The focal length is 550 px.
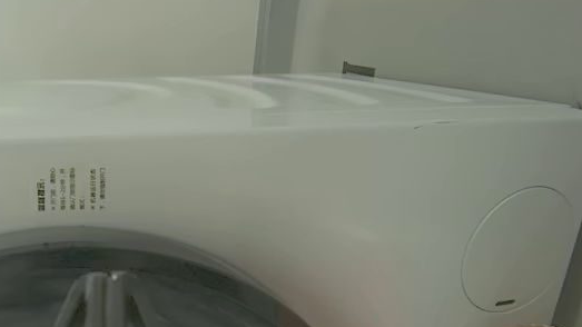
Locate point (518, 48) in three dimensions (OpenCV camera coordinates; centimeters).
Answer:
(21.4, -10.7, 64.7)

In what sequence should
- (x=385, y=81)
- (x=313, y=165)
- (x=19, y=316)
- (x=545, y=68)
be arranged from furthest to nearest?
(x=385, y=81) → (x=545, y=68) → (x=313, y=165) → (x=19, y=316)

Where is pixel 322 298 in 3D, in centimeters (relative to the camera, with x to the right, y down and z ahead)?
(2.6, 10.9, 45.6)

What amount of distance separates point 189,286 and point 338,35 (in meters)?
0.680

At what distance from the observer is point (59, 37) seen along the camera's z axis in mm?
863

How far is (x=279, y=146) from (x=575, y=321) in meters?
0.349

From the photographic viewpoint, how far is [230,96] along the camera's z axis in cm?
56.8

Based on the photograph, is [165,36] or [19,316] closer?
[19,316]

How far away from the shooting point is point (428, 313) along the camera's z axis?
19.87 inches

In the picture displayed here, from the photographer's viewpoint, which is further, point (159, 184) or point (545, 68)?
point (545, 68)

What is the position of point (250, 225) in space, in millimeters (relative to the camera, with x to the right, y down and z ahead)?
(-29, 45, 417)

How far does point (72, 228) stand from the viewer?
35.4cm

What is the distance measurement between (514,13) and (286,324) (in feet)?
1.354

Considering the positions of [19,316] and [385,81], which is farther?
[385,81]

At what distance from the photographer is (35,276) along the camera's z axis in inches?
13.04

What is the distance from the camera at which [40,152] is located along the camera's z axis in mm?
342

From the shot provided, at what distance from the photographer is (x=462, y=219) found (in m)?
0.497

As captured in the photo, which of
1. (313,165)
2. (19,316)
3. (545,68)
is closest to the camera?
(19,316)

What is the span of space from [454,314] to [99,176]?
33.5 cm

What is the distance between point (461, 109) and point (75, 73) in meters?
0.609

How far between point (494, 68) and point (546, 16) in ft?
0.242

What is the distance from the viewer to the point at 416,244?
48.4 cm

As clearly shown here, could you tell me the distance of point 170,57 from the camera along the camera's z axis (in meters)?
0.954
